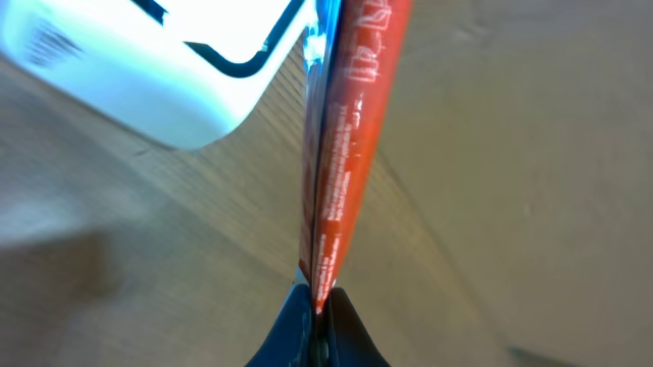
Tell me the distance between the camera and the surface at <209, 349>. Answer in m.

0.202

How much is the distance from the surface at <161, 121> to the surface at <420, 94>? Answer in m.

0.198

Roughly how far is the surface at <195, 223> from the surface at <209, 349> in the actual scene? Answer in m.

0.078

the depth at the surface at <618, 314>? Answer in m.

0.401

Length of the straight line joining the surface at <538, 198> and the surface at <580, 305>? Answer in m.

0.228

